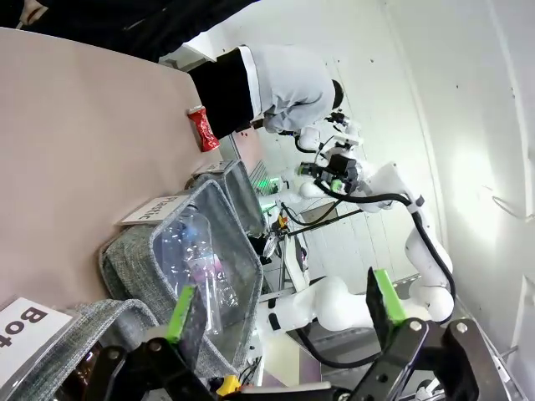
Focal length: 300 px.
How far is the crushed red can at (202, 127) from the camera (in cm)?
82.2
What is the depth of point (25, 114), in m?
0.252
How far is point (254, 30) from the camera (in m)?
2.899
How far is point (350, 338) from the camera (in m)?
3.052
